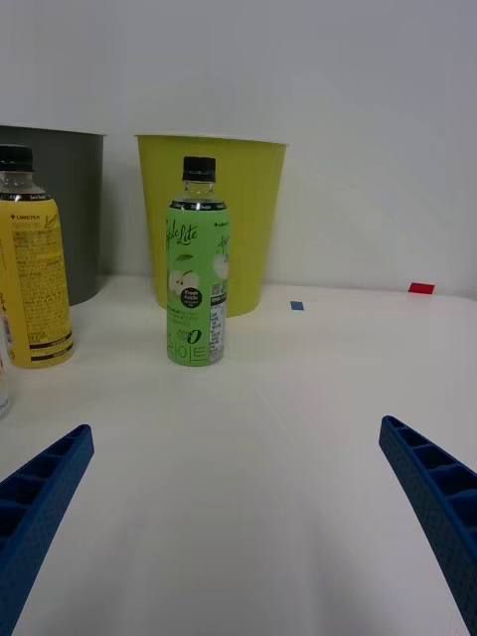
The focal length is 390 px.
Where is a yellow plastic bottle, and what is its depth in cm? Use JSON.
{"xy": [34, 272], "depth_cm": 35.5}
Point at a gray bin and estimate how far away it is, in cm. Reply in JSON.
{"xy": [70, 214], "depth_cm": 50.6}
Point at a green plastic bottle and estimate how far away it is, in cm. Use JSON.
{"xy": [197, 268], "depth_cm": 36.9}
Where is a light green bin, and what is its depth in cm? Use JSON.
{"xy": [247, 219], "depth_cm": 49.8}
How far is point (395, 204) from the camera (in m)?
0.651
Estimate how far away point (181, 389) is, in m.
0.377
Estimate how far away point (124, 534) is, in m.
0.232
